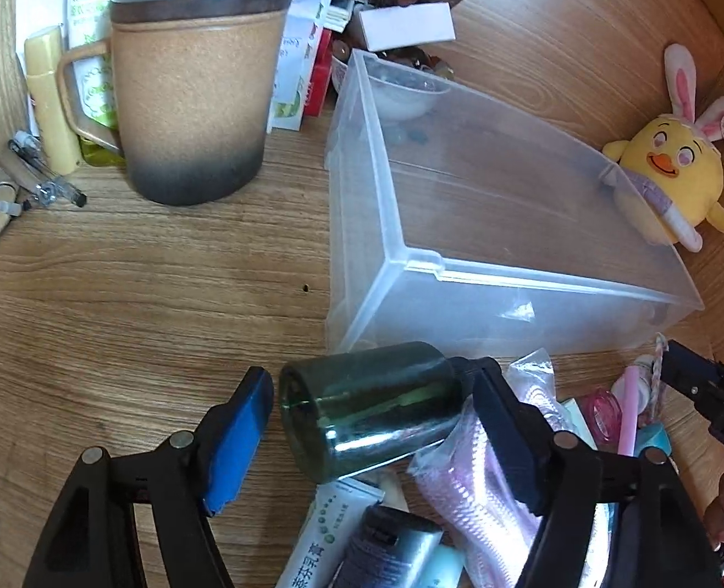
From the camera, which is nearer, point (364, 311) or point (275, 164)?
point (364, 311)

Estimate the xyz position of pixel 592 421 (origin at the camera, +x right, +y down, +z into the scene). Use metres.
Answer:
(0.130, 0.073, 0.149)

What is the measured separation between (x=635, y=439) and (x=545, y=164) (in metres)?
0.22

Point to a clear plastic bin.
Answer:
(484, 282)

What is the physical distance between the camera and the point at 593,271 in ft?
0.79

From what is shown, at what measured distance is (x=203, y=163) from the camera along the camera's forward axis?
0.14 m

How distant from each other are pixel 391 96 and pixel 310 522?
23.9 cm

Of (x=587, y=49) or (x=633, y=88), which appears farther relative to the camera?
(x=633, y=88)

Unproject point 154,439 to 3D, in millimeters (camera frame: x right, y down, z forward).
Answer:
(-80, 56, 103)

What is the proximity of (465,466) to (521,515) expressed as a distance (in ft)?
0.12

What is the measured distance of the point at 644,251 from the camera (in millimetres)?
206

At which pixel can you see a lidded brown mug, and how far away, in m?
(193, 89), 0.108 m

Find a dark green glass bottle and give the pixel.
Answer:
(369, 414)

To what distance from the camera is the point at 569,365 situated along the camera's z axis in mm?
181

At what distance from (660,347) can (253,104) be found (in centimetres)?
27.7

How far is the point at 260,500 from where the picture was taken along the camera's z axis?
10.4cm

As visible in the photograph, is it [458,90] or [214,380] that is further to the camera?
[458,90]

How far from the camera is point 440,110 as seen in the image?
8.09 inches

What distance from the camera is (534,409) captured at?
0.08 metres

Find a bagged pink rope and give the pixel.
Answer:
(484, 474)

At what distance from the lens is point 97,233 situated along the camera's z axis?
139mm
